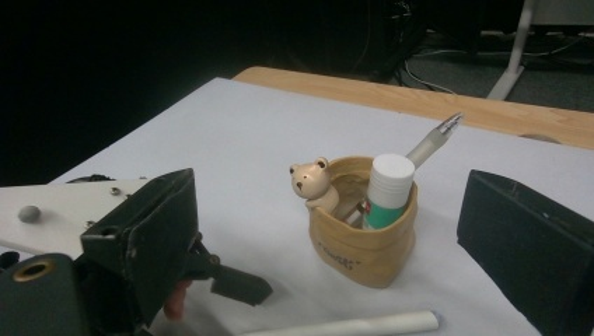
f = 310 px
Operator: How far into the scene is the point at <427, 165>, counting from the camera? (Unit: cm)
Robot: 32.1 centimeters.
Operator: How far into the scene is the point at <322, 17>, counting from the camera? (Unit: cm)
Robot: 146.4 centimeters.
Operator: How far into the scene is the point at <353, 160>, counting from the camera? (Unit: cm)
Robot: 24.0 centimeters.
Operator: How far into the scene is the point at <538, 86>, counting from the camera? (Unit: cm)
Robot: 137.1 centimeters.
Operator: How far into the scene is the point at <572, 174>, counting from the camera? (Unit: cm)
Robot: 27.4 centimeters.
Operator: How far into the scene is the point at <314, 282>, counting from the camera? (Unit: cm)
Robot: 25.3 centimeters.
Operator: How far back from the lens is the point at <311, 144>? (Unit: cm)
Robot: 39.3 centimeters.
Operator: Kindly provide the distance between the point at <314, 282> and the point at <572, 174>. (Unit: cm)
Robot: 25.3 centimeters.
